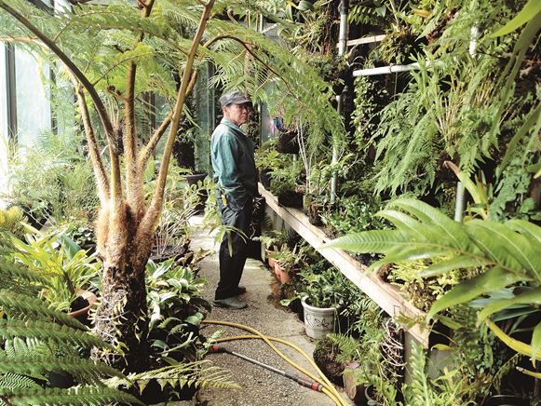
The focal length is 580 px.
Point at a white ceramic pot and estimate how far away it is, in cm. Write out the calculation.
Pixel: (317, 319)
Endpoints: (304, 297), (327, 333)
Size in the image = sqrt((327 - 304)^2 + (333 - 297)^2) = 43 px
Actual size: about 32.5 cm
Depth = focal length * actual size / size in the image = 580 * 32.5 / 43 = 438.4 cm
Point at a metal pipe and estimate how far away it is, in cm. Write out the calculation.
Pixel: (459, 184)
Endpoints: (459, 222), (474, 26)
Size in the image = sqrt((474 - 459)^2 + (222 - 26)^2) = 197 px
Actual size: about 94.2 cm
Depth = focal length * actual size / size in the image = 580 * 94.2 / 197 = 277.3 cm
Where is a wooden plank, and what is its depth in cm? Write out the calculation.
Pixel: (352, 268)
Endpoints: (259, 188), (426, 333)
Size in the image = sqrt((426 - 259)^2 + (333 - 188)^2) = 221 px
Actual size: about 127.6 cm
Depth = focal length * actual size / size in the image = 580 * 127.6 / 221 = 334.9 cm
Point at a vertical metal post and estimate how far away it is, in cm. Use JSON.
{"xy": [341, 51], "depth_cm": 433.6}
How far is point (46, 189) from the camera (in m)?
5.01
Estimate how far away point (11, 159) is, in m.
4.98
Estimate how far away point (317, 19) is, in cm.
501.6
